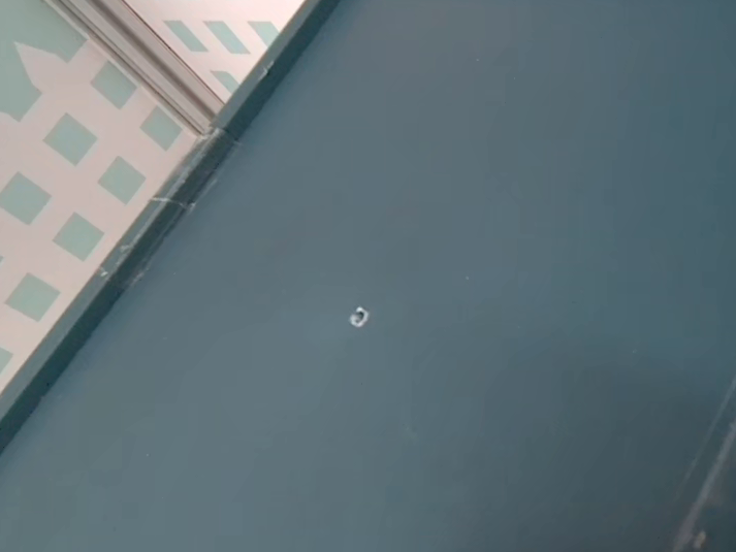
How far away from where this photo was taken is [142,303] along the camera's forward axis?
19.6cm

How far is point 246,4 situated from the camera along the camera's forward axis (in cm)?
55.5

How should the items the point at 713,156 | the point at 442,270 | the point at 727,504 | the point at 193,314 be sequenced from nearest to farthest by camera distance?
the point at 727,504 < the point at 713,156 < the point at 442,270 < the point at 193,314

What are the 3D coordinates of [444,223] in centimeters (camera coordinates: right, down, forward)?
(1.6, -1.0, 14.5)

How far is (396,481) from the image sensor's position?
11.9 cm

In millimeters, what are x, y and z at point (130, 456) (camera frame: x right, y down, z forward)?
(-48, 37, 166)

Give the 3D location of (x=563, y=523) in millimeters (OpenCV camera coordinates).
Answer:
(28, 34, 96)

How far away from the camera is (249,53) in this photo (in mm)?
614

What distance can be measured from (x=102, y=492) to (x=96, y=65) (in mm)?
592

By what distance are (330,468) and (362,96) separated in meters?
0.094

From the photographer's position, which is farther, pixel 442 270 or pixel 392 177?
pixel 392 177

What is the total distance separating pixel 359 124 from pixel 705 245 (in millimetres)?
98

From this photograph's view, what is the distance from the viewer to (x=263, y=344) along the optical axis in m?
0.159

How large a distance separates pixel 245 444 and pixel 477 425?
0.052 meters

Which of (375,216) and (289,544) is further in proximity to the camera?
(375,216)

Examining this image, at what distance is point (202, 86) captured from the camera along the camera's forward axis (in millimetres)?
721

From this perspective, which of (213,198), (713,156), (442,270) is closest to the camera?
(713,156)

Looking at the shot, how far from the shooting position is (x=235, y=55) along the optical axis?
0.632m

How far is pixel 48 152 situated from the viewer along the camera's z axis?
0.685m

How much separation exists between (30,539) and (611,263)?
0.135 metres

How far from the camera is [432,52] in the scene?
0.590 feet

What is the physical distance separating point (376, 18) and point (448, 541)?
0.469ft

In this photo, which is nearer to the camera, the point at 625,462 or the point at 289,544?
the point at 625,462
